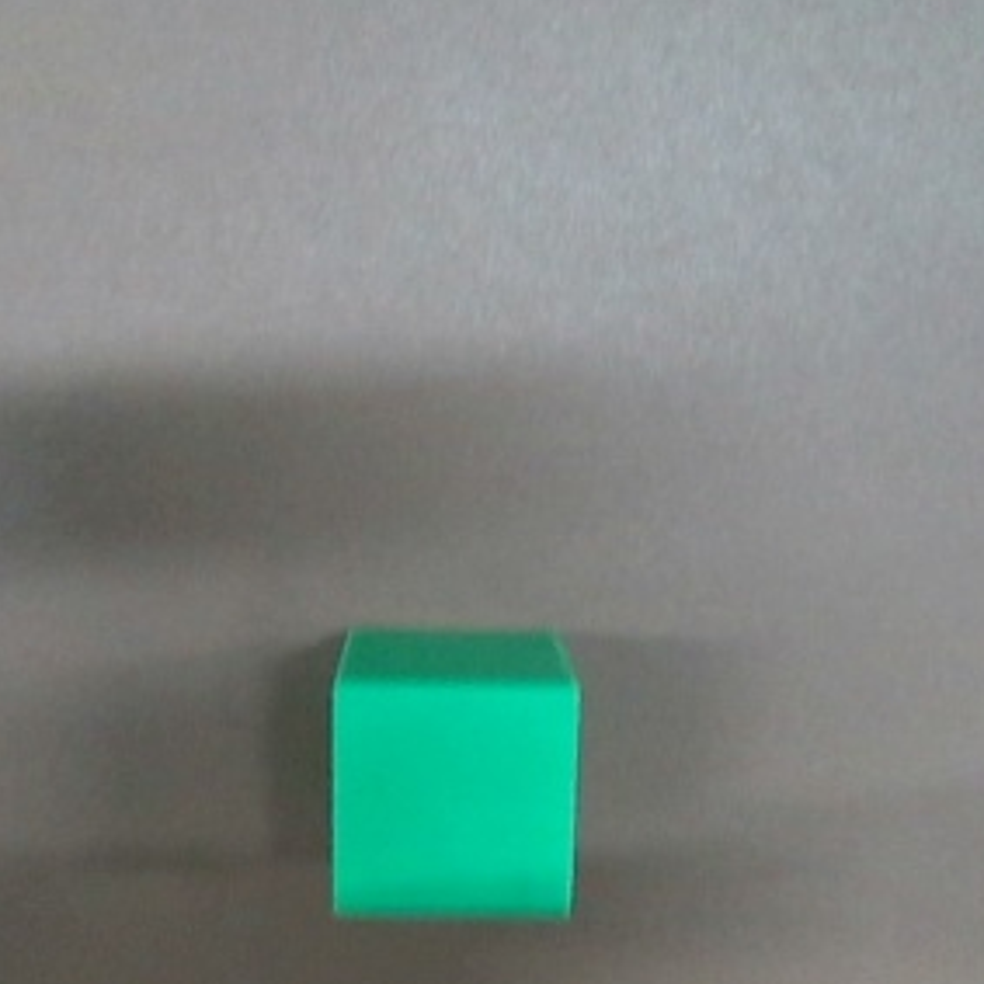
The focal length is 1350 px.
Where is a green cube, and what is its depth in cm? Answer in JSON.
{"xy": [453, 721], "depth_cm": 19.1}
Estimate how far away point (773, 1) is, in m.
0.201
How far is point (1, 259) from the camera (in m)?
0.209
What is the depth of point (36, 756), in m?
0.226
